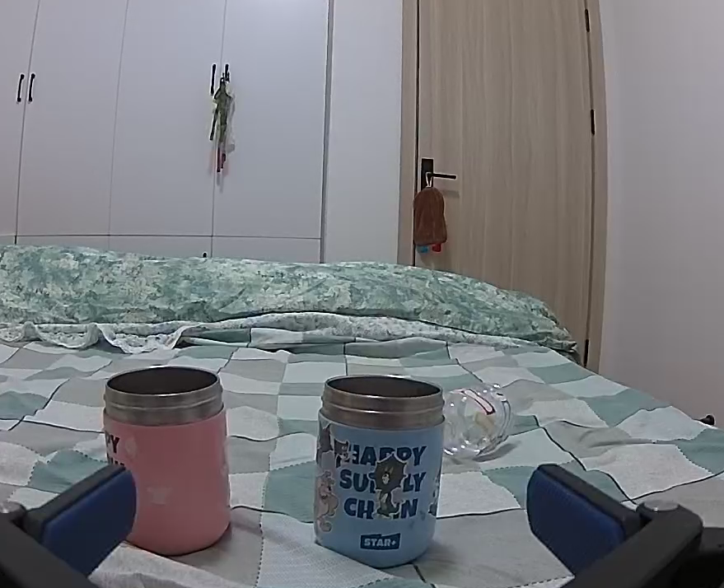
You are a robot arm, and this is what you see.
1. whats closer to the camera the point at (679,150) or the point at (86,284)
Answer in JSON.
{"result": "point at (86,284)"}
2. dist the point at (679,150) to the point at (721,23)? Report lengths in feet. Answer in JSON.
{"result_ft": 1.7}
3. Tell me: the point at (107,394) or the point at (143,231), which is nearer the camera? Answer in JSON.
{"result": "point at (107,394)"}
